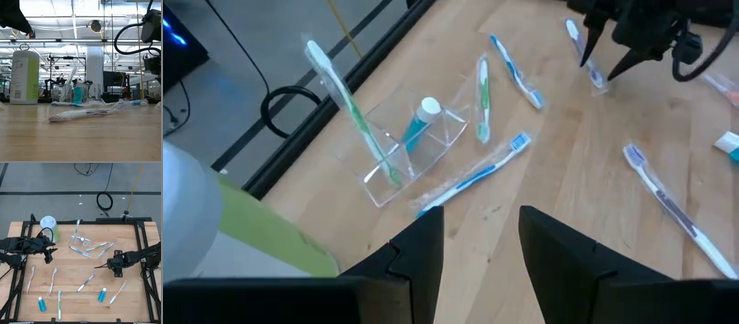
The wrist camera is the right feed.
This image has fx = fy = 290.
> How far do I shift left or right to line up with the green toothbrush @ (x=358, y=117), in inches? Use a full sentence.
For the fingers to line up with the green toothbrush @ (x=358, y=117), the hand should shift 4.7 inches to the left.
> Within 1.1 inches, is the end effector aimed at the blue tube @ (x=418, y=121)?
No
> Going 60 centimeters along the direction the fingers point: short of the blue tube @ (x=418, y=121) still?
No
